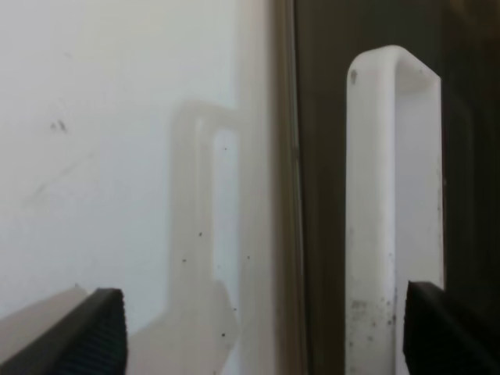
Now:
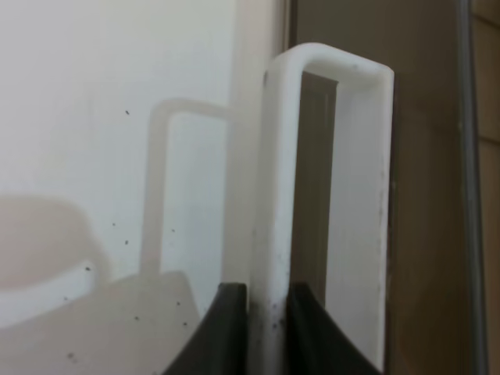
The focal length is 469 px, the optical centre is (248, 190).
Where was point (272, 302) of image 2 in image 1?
moved
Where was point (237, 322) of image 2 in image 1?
on the gripper
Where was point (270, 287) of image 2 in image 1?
moved
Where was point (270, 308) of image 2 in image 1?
moved
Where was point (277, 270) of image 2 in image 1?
moved
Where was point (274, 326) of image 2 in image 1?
moved
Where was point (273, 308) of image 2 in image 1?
moved
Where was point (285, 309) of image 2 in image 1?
on the gripper
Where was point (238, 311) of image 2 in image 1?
on the gripper
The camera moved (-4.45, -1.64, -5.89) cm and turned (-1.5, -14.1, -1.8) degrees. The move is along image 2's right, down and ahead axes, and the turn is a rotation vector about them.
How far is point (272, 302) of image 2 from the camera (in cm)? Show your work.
Same point in image 1: it moved, so can't triangulate
Estimated depth ~ 10.2 cm
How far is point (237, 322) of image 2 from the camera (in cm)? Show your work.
Same point in image 1: it moves with the camera, so can't triangulate
Estimated depth ~ 9.9 cm
